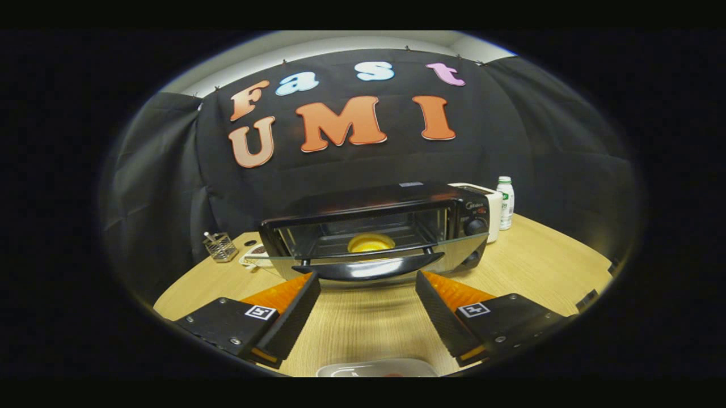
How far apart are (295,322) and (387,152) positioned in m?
0.791

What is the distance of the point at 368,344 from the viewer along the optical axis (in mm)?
184

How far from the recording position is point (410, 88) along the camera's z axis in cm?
66.2

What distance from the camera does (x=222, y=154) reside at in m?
0.764

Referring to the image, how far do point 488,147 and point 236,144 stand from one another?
1304mm

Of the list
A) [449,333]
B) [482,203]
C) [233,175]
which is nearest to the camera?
[449,333]

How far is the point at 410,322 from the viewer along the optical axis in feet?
0.703

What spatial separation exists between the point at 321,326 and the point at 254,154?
917mm

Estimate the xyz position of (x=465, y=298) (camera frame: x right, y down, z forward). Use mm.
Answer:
(60, 62, 91)

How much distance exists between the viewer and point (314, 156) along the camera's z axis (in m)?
0.782

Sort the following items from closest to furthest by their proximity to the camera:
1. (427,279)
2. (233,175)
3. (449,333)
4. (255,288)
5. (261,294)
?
(449,333), (261,294), (427,279), (255,288), (233,175)

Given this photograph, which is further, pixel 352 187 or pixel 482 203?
pixel 352 187

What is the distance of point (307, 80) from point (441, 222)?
94.6 centimetres

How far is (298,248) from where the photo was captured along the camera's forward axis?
1.046 feet

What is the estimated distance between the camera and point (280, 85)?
2.143ft

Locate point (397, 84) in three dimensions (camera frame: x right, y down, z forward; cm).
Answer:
(14.0, -68.2, 65.7)

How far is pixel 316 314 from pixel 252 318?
230mm

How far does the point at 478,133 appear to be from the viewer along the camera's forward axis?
2.322 feet

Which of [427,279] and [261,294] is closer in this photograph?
[261,294]

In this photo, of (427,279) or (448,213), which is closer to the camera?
(427,279)

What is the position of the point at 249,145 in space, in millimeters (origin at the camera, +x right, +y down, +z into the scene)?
(-614, -390, 759)

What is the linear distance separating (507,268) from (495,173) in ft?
2.340

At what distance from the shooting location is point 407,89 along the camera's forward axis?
0.666 metres
